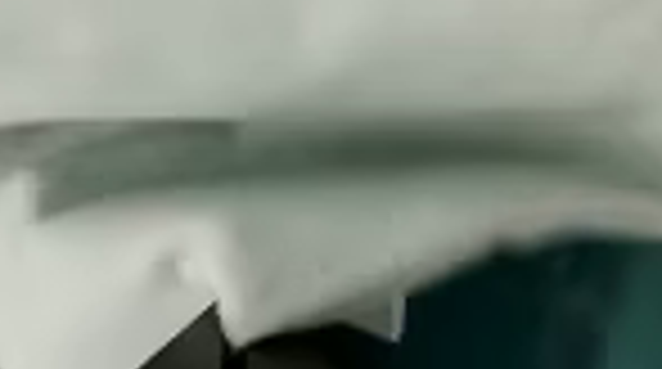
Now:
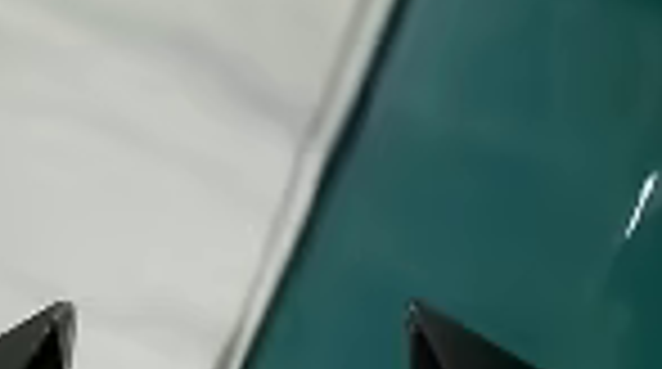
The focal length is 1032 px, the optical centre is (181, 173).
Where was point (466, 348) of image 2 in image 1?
on the gripper
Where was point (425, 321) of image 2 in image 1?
on the gripper
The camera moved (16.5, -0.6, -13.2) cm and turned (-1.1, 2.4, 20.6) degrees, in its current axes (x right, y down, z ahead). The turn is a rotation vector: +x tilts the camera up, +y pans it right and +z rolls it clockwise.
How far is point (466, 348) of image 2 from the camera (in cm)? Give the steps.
Match in image 1: it moves with the camera, so can't triangulate
Depth by eye ~ 16.9 cm
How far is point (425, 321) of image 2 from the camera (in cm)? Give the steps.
Match in image 1: it moves with the camera, so can't triangulate
Depth by eye ~ 18.3 cm
